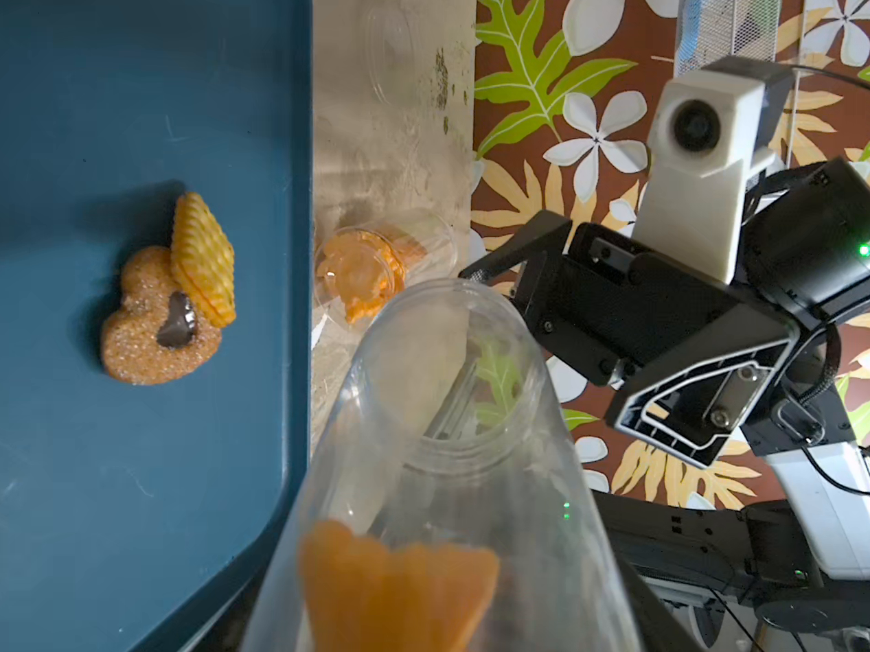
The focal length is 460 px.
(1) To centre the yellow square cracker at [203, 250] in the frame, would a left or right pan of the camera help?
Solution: left
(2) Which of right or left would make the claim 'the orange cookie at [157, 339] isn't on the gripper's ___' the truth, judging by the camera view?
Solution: right
